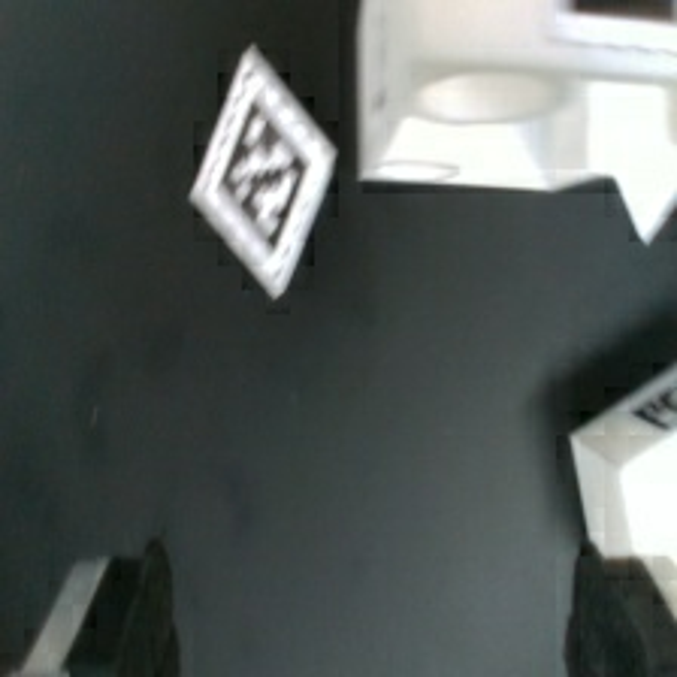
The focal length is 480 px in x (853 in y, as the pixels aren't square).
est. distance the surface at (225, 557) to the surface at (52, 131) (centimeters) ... 11
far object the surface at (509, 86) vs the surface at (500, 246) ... surface at (500, 246)
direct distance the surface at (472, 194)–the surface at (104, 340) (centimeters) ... 14
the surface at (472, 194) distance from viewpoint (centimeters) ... 18
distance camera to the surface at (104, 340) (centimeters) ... 17
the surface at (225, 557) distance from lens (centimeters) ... 18
